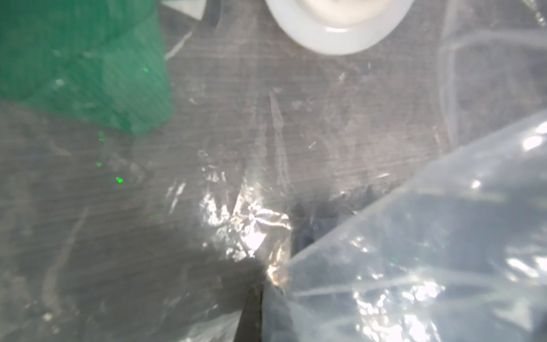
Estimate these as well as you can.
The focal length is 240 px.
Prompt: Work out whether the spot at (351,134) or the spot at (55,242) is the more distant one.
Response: The spot at (351,134)

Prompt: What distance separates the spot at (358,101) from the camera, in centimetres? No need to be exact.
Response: 10 cm

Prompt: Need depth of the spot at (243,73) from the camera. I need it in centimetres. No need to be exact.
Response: 8 cm

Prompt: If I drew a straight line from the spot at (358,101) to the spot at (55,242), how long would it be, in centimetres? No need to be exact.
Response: 11 cm

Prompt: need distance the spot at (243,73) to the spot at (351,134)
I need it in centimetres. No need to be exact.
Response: 5 cm

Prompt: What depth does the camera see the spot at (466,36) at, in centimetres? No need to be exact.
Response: 12 cm

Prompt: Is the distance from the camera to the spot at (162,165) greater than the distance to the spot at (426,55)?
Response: No

